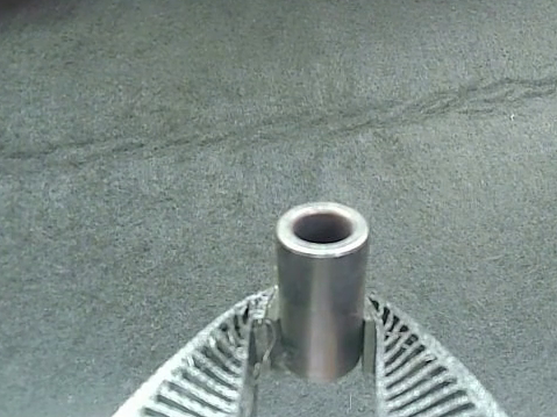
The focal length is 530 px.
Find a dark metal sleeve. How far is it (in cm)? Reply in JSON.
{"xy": [322, 273], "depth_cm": 10.1}
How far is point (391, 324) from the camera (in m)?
0.112
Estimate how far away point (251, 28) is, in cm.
26.8
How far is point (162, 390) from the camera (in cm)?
9.2
